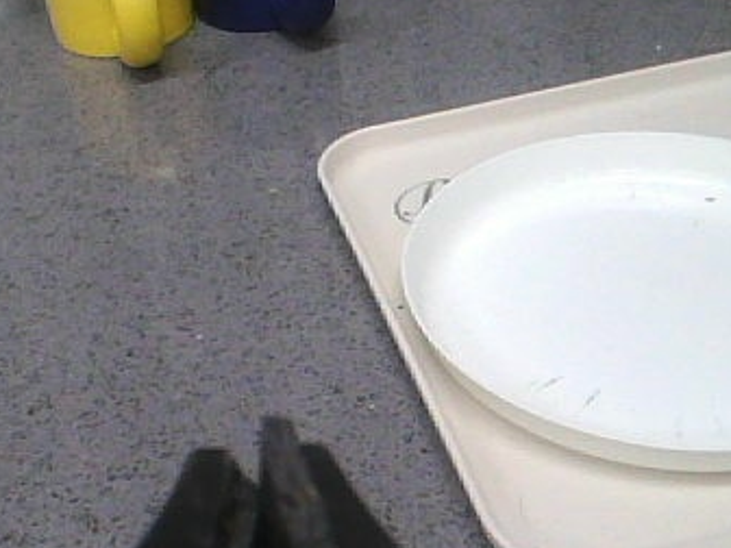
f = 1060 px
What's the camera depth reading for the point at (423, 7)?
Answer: 64.6 cm.
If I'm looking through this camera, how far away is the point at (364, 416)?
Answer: 38.0 cm.
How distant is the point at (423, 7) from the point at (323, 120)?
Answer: 14.0 cm.
